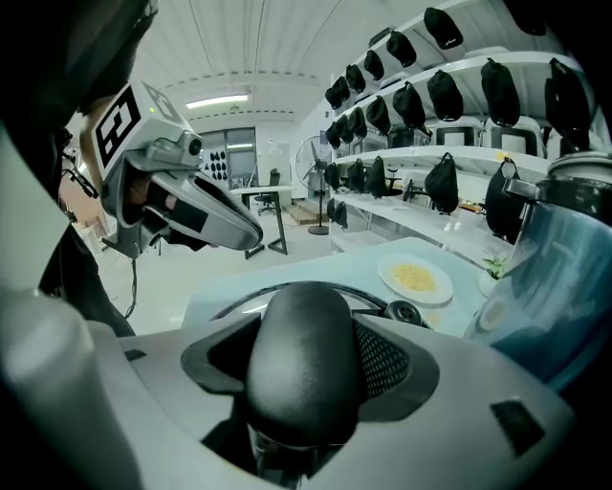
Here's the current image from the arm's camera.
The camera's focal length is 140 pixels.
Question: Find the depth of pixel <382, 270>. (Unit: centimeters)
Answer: Approx. 26.1 centimetres

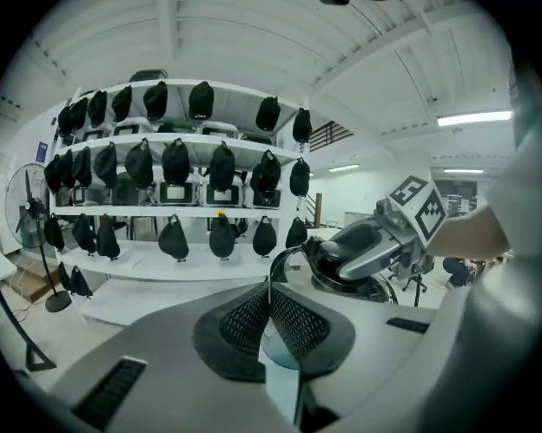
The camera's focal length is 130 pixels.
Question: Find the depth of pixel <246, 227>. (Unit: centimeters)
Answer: Approx. 180.6 centimetres

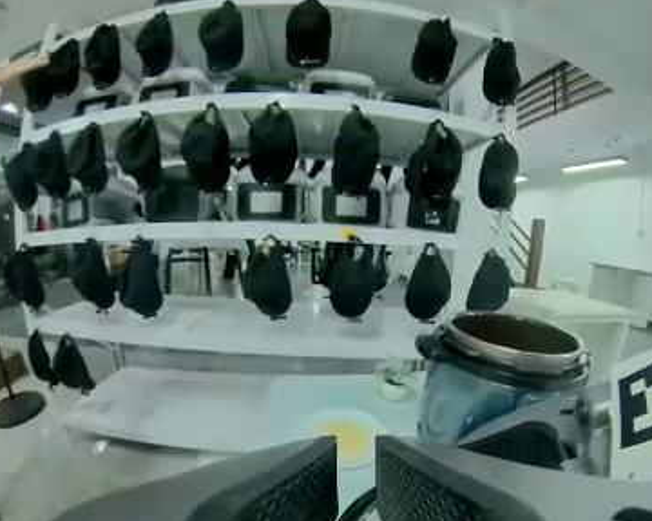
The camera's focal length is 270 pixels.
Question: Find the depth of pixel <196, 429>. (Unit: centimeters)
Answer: Approx. 101.8 centimetres

